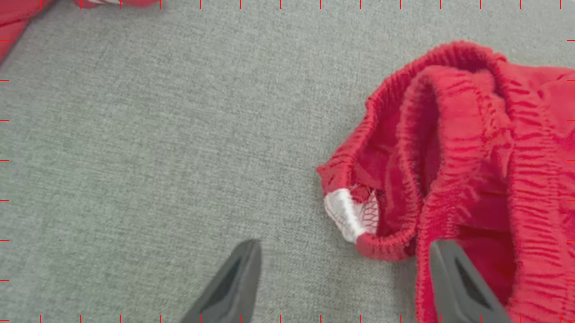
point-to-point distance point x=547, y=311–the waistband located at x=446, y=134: 6 cm
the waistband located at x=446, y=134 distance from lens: 12 cm
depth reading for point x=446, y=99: 12 cm
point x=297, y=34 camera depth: 21 cm
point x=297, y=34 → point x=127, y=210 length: 12 cm
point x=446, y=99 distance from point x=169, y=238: 10 cm
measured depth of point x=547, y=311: 11 cm
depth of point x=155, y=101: 18 cm
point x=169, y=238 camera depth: 15 cm
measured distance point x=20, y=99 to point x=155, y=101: 5 cm
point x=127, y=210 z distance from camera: 15 cm
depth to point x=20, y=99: 17 cm
